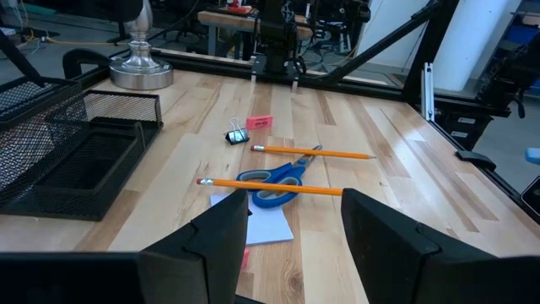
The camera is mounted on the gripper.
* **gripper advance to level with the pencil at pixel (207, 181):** 19.3 cm
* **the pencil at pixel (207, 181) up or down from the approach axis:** down
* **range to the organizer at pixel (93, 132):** 32.2 cm
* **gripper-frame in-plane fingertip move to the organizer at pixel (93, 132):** left 22.3 cm, down 2.9 cm
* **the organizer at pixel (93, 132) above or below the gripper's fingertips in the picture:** above
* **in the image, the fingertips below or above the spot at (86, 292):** above
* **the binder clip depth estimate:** 42.9 cm
